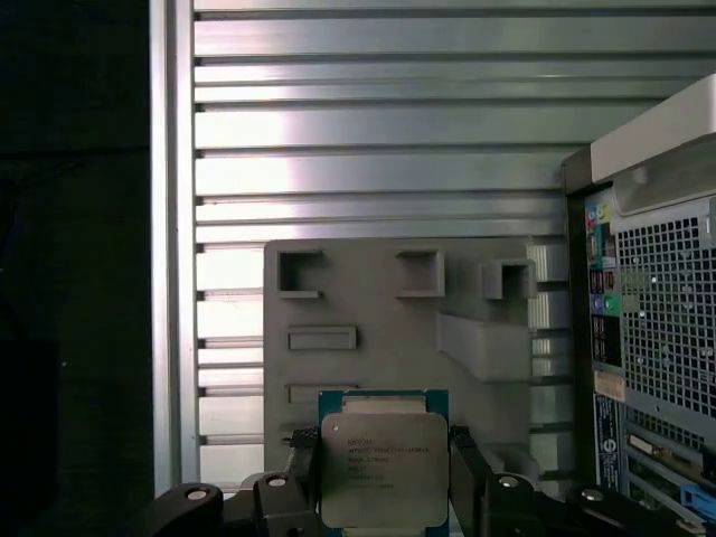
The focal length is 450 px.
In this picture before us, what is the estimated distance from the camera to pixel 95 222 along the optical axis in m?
1.205

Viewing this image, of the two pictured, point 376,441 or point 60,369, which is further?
point 60,369

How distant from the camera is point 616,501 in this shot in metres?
0.105

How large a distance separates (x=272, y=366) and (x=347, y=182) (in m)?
0.164

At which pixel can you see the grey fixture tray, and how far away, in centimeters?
(392, 326), 36.5 centimeters

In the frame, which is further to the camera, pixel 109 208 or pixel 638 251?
pixel 109 208

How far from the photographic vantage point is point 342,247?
0.368 metres

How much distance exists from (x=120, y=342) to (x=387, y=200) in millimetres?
1085

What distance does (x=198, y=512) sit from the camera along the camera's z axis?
3.86 inches

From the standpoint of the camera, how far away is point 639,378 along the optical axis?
0.301 meters

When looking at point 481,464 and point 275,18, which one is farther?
point 275,18

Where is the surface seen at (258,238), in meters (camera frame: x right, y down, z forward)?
(-0.081, -0.029, 0.373)

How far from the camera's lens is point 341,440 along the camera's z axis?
0.487 ft

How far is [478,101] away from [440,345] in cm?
21.0

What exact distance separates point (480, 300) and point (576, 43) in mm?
241

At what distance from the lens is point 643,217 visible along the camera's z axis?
289 mm

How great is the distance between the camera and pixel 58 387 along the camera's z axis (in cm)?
118.5

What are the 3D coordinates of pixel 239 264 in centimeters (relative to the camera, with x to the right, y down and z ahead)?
(-9.7, -0.7, 37.2)

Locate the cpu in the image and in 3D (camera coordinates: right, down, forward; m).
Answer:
(383,464), at (0.009, 0.064, 0.148)
